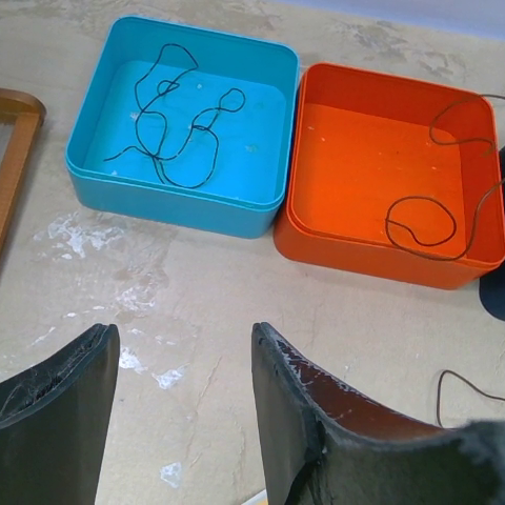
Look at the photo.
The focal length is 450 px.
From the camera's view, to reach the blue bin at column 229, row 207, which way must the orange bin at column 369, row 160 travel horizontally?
Left.
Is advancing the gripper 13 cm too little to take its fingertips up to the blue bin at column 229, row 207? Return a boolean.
True
